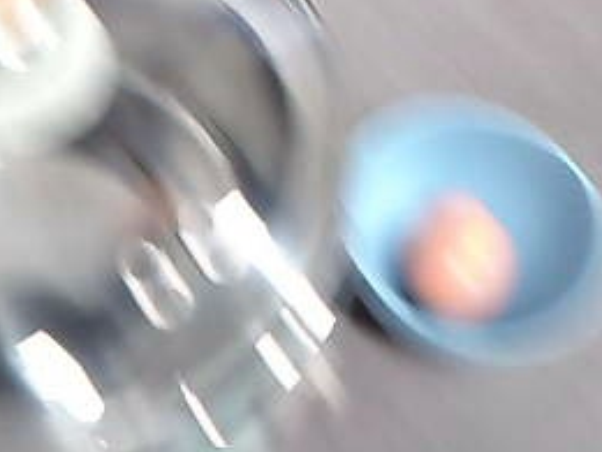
Estimate how far from the lens the spot at (x=369, y=256) is. -> 18.8 in
Estimate how far from the lens the spot at (x=561, y=107) is. -> 22.0 in
Estimate how far from the lens the spot at (x=207, y=112) is. -> 17.0 in
Estimate how far from the lens the spot at (x=568, y=209) is. -> 18.3 in
Estimate how far from the lens the spot at (x=492, y=307) is. -> 18.4 in
